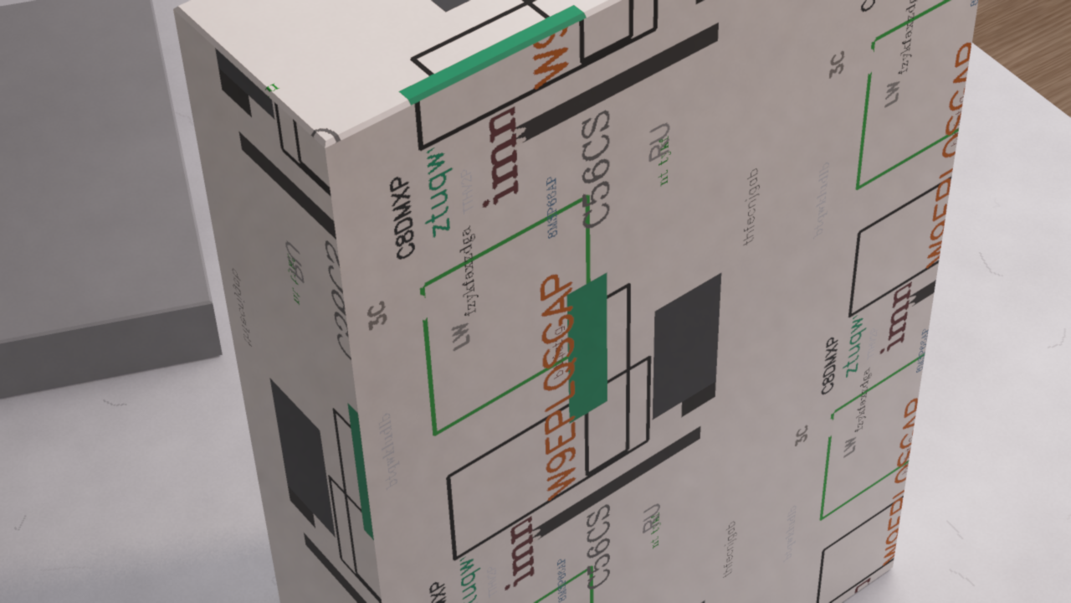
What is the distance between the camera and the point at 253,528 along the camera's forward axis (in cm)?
64.6

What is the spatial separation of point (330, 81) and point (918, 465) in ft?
1.065

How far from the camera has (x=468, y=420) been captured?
1.474 ft

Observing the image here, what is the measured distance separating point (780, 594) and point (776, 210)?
0.152 meters

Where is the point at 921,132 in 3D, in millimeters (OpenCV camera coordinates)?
(90, -40, 499)

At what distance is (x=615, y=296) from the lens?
45.8cm

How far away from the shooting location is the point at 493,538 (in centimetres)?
48.1

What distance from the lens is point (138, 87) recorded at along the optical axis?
0.757 metres

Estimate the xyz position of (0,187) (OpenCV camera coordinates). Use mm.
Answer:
(-181, -39, 721)

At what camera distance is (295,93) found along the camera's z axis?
15.13 inches

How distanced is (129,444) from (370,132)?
31.7 centimetres

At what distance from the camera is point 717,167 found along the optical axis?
454mm

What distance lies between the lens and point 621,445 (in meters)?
0.494

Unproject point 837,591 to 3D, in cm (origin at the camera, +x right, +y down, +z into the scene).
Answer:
(8.7, 8.3, 61.3)

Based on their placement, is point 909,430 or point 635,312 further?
point 909,430

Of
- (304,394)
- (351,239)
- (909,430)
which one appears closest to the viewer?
(351,239)

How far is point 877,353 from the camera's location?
54.7 cm

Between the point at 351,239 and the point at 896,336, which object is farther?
the point at 896,336

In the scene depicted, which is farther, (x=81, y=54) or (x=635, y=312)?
(x=81, y=54)

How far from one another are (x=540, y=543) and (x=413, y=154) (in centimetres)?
13.6

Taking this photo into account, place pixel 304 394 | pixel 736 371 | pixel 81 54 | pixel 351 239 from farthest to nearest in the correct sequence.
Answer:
1. pixel 81 54
2. pixel 736 371
3. pixel 304 394
4. pixel 351 239

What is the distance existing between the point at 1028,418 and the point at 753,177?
240mm
